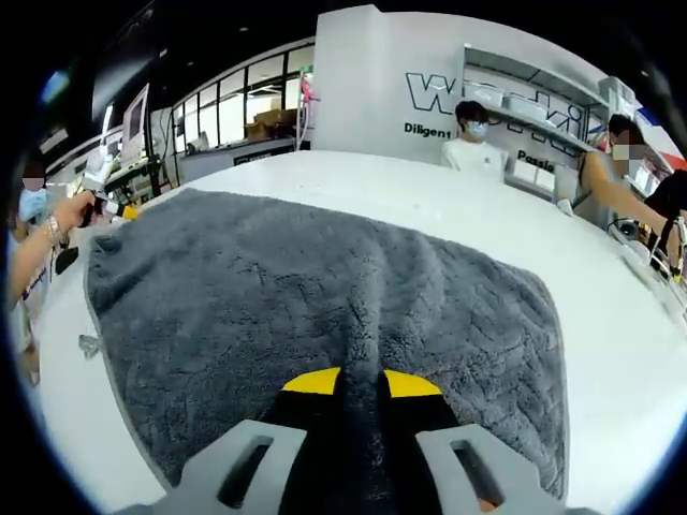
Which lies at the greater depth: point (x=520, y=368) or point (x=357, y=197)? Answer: I'd go with point (x=357, y=197).
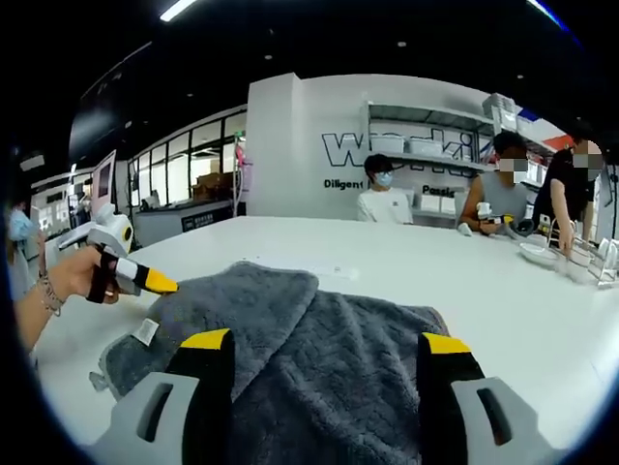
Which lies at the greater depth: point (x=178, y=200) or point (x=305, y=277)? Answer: I'd go with point (x=178, y=200).
